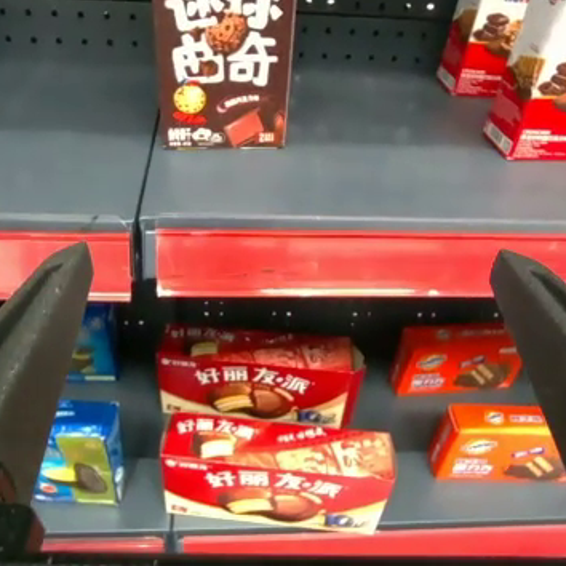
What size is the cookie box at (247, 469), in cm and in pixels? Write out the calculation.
Actual size ≈ 22.5 cm
Edge pixels: (162, 461), (392, 485)
Apparent size = √((392 − 162)² + (485 − 461)²) = 231 px
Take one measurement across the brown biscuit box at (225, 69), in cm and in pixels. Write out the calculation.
Actual size ≈ 8.4 cm
Edge pixels: (159, 69), (290, 69)
Apparent size = 290 − 159 = 131 px
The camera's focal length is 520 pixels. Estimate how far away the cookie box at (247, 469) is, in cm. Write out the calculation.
Depth = focal length × actual size ÷ apparent size = 520 × 22.5 ÷ 231 = 50.6 cm
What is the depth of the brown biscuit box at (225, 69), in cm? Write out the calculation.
Depth = focal length × actual size ÷ apparent size = 520 × 8.4 ÷ 131 = 33.3 cm
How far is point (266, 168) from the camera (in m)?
0.349
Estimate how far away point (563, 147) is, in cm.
38.6
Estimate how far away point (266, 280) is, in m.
0.301
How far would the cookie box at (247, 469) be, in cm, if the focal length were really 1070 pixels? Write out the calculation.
Depth = focal length × actual size ÷ apparent size = 1070 × 22.5 ÷ 231 = 104.2 cm
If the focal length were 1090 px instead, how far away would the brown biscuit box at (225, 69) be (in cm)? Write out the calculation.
Depth = focal length × actual size ÷ apparent size = 1090 × 8.4 ÷ 131 = 69.9 cm
